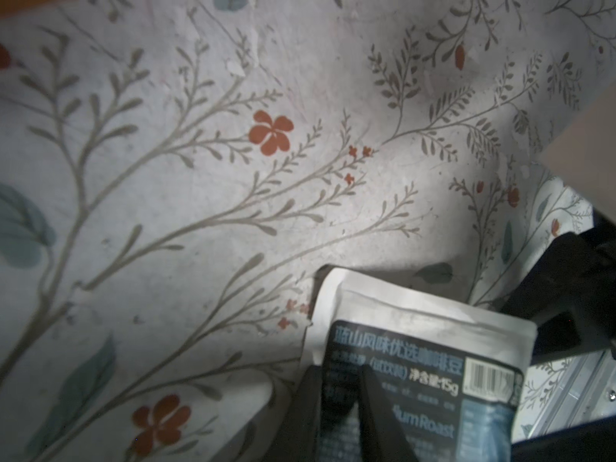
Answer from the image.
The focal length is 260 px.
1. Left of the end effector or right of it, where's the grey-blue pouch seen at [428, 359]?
Easy: right.
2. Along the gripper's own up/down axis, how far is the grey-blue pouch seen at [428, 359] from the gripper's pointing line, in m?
A correction of 0.007 m up.
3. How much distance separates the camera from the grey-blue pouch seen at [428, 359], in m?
I'd estimate 0.093 m.
